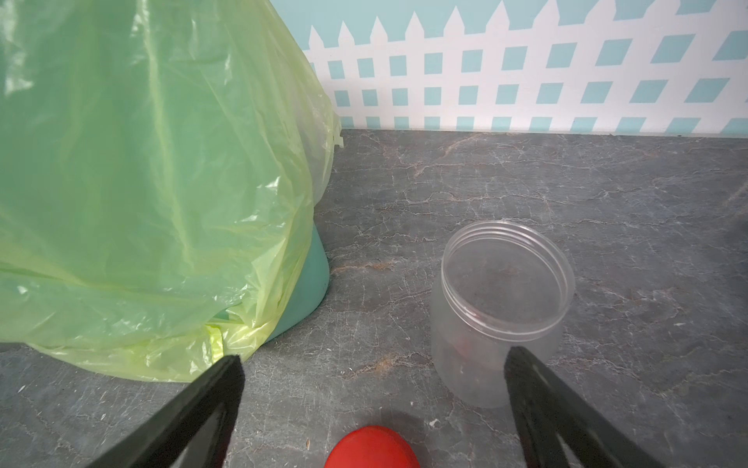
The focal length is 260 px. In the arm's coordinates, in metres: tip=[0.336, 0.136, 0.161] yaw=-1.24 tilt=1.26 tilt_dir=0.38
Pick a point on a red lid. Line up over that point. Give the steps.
Red lid: at (372, 447)
Spot straight below the gripper: (398, 440)
Gap right in the picture ≈ -0.018 m
Gap up in the picture ≈ -0.003 m
Picture right, in the arm's axes = (cos(yaw), sin(yaw)) = (cos(-1.24), sin(-1.24)) = (0.325, -0.946)
Picture up, in the arm's axes = (-sin(yaw), cos(yaw)) = (0.946, 0.325)
Move = gap right × picture right + gap up × picture up = -0.018 × (0.325, -0.946) + (-0.003) × (0.946, 0.325) = (-0.009, 0.016) m
New position = tip + move = (0.336, 0.136) + (-0.009, 0.016) = (0.327, 0.152) m
Length of the move = √((-0.009)² + 0.016²) = 0.018 m
Already lined up (within 0.02 m)? 0.018 < 0.02, so yes
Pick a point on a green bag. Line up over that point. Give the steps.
Green bag: at (170, 124)
Spot straight below the gripper: (398, 440)
Gap right in the picture ≈ -0.076 m
Gap up in the picture ≈ 0.076 m
Picture right, in the arm's axes = (cos(yaw), sin(yaw)) = (cos(-1.24), sin(-1.24)) = (0.325, -0.946)
Picture up, in the arm's axes = (-sin(yaw), cos(yaw)) = (0.946, 0.325)
Move = gap right × picture right + gap up × picture up = -0.076 × (0.325, -0.946) + 0.076 × (0.946, 0.325) = (0.047, 0.097) m
New position = tip + move = (0.336, 0.136) + (0.047, 0.097) = (0.383, 0.233) m
Length of the move = √(0.047² + 0.097²) = 0.108 m
Already lined up (within 0.02 m)? 0.108 ≥ 0.02, so no
